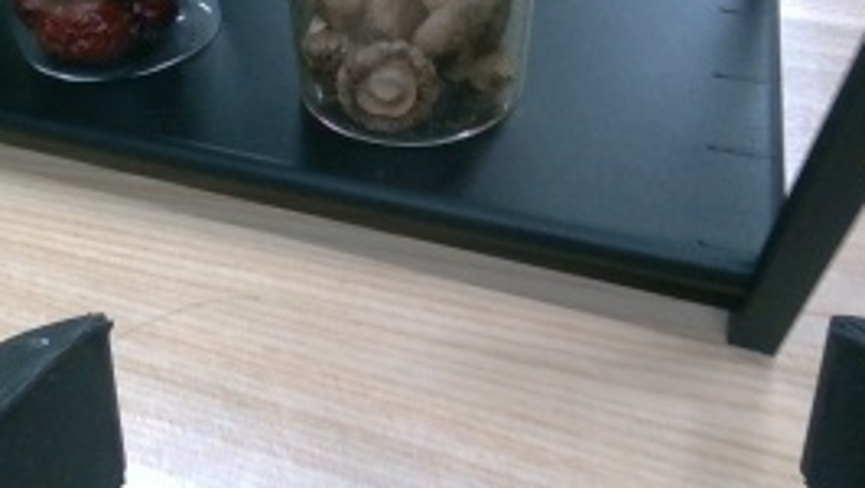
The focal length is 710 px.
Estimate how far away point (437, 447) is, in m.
0.136
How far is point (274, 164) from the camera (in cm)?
17.3
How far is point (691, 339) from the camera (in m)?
0.154
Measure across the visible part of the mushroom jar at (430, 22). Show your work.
Actual size: about 6.0 cm
Opposite edges: (294, 22), (528, 22)
Size in the image = 528 - 294 = 234 px
